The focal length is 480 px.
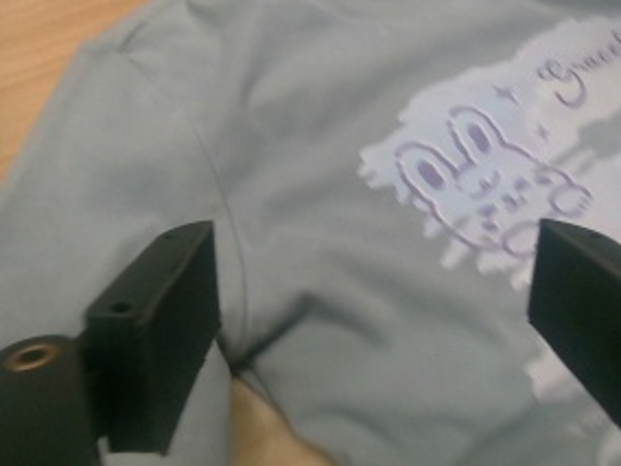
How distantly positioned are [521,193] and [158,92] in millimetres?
175

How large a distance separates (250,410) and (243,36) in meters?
0.185

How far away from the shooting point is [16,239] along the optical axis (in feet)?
0.643

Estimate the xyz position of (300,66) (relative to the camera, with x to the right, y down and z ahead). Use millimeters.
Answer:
(-5, -84, 238)

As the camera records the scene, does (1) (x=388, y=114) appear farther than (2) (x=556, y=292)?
Yes

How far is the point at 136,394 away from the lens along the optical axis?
6.9cm

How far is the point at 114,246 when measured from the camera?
0.194m

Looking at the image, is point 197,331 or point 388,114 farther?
point 388,114

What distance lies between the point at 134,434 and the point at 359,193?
0.487ft

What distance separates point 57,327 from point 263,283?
0.253 ft

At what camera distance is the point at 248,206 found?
202 mm

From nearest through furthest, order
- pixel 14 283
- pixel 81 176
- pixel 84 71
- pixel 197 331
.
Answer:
pixel 197 331 → pixel 14 283 → pixel 81 176 → pixel 84 71

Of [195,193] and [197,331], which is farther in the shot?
[195,193]

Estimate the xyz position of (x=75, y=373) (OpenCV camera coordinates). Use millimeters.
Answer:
(-30, 18, 62)

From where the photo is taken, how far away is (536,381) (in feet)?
0.551

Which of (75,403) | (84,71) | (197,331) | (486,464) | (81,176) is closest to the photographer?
(75,403)

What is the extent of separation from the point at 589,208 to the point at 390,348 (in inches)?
4.24

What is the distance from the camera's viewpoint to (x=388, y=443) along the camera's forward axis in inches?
6.29

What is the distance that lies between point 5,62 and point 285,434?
22.7 centimetres

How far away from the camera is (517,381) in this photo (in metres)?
0.168

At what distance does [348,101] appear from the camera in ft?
0.746

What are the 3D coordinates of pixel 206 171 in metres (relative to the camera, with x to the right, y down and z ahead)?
(-0.046, -0.027, 0.210)

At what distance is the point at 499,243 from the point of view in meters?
0.192
